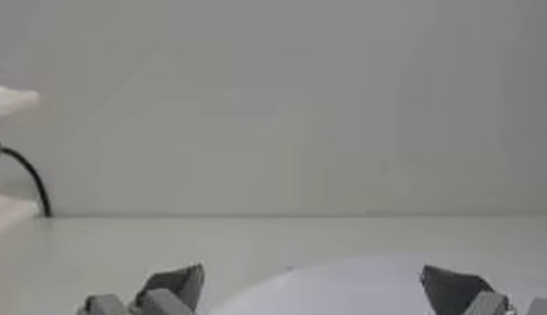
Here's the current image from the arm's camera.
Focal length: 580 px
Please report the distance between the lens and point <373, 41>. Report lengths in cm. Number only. 58.5
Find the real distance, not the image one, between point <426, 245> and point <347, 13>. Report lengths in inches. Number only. 9.6
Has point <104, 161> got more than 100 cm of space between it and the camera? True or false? False.
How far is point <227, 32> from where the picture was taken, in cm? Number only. 59.4
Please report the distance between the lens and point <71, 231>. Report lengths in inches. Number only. 24.4
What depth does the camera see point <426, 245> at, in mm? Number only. 560
